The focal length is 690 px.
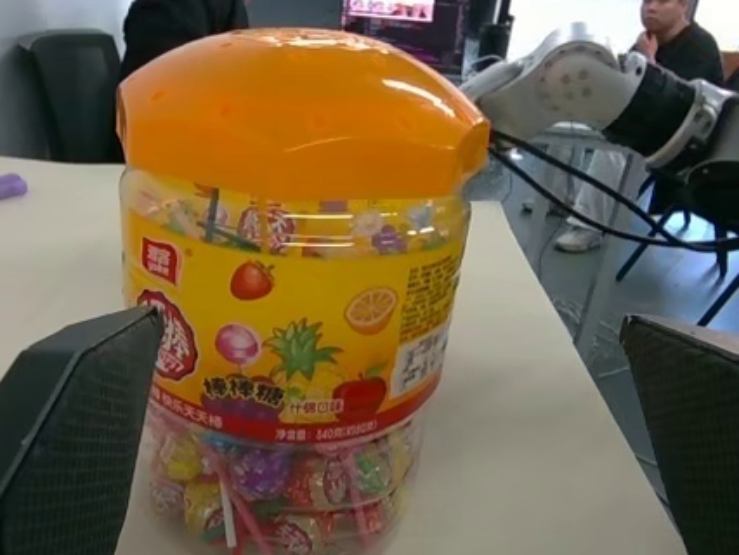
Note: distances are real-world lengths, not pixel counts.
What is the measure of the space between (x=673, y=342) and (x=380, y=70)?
150 mm

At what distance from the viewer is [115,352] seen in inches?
3.15

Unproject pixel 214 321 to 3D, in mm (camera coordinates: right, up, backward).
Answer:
(-47, -13, -206)

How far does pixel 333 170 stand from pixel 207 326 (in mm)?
61

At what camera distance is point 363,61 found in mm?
214

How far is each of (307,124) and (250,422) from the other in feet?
0.31

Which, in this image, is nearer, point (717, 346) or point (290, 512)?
point (717, 346)

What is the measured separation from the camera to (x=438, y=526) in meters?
0.30

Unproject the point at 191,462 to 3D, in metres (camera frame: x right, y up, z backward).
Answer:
(-0.064, -0.066, -0.243)

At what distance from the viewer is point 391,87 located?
0.21 m

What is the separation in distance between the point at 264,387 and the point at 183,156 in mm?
75

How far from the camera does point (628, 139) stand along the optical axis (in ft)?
1.41

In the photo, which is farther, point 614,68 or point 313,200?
point 614,68

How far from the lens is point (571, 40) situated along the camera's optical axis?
0.40 meters

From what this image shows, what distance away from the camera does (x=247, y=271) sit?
198 millimetres

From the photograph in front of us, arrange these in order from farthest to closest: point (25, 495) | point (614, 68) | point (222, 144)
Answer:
1. point (614, 68)
2. point (222, 144)
3. point (25, 495)

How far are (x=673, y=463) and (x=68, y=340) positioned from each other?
0.247 feet

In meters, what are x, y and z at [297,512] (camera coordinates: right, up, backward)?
(-0.026, -0.086, -0.248)

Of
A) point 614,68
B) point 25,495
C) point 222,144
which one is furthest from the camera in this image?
point 614,68

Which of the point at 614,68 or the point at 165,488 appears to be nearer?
the point at 165,488

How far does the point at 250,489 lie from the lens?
9.49 inches

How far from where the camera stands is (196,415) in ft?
0.74

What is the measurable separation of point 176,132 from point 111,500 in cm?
14.7
